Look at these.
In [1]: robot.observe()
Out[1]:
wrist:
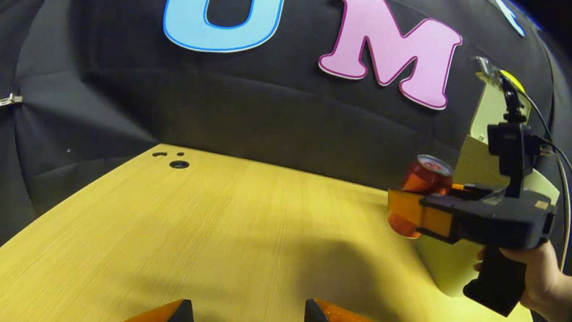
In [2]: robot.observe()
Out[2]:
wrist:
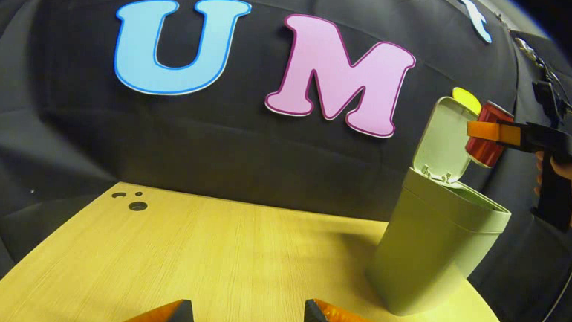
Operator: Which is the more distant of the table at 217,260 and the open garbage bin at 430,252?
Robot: the table
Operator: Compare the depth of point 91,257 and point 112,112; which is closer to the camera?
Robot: point 91,257
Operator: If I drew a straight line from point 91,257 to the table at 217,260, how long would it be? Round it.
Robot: 27 cm
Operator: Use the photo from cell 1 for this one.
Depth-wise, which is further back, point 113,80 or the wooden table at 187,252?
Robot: point 113,80
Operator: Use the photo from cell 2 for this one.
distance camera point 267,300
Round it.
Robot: 36 cm
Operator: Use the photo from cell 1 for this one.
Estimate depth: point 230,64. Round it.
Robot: 54 cm
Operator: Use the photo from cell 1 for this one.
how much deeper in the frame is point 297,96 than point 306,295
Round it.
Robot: 30 cm
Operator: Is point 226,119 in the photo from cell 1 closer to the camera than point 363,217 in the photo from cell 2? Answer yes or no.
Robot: yes
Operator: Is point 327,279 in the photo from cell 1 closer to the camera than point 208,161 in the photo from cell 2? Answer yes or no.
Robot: yes
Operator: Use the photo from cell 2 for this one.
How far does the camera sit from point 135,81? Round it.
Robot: 48 cm
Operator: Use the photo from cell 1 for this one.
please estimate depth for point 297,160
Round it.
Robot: 67 cm
